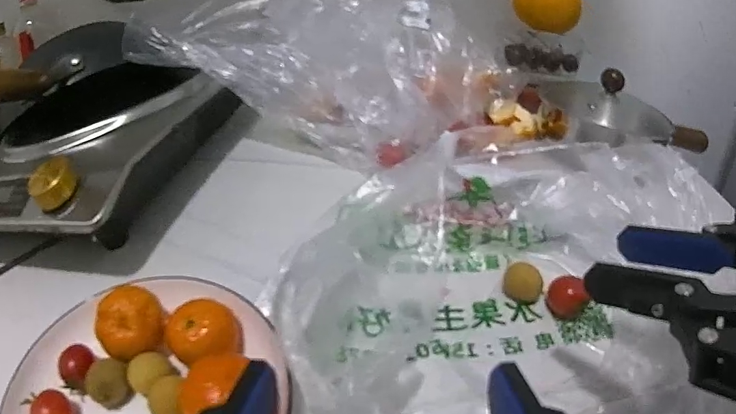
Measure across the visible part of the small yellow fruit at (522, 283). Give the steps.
True size ≈ 2.8 cm
Endpoints: (503, 273), (542, 293)
Size in pixels = √((542 - 503)² + (293 - 273)²) = 44 px
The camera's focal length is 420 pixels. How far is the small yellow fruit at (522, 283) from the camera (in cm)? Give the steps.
Distance from the camera = focal length × true size / size in pixels = 420 × 2.8 / 44 = 26.7 cm
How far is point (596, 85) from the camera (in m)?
0.405
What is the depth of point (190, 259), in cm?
30.0
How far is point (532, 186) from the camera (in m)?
0.282
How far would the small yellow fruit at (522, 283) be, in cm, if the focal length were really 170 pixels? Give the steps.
Distance from the camera = focal length × true size / size in pixels = 170 × 2.8 / 44 = 10.8 cm
